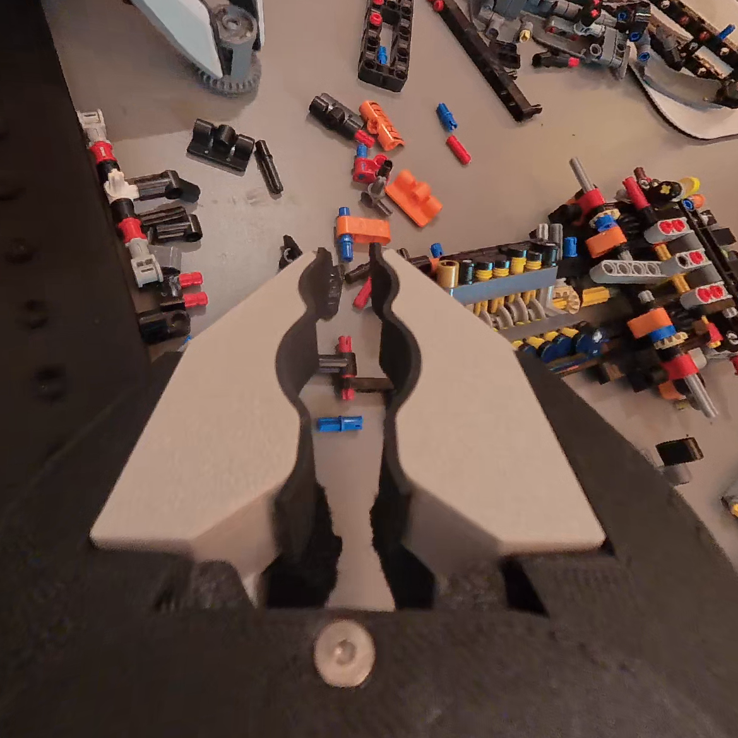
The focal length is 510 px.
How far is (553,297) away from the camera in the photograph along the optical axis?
0.21 m

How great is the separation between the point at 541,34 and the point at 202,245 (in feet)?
0.82

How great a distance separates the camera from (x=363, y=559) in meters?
0.17

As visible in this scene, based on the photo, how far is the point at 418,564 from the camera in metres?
0.18

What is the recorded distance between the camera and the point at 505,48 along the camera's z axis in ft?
0.88

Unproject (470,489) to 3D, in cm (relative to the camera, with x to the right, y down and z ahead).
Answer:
(1.4, 1.5, 7.3)

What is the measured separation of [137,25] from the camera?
0.651 ft

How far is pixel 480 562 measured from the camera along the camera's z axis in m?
0.07

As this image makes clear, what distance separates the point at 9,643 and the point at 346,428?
5.01 inches

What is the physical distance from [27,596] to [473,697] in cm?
4.9

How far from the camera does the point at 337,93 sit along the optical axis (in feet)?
0.74

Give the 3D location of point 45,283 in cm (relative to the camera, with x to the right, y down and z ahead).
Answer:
(-9.5, -2.6, 14.3)

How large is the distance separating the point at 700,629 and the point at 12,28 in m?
0.24

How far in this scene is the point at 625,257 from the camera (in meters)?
0.22

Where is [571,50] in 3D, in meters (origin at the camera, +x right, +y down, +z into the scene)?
(0.123, -0.196, 0.288)

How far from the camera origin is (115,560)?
6.4cm
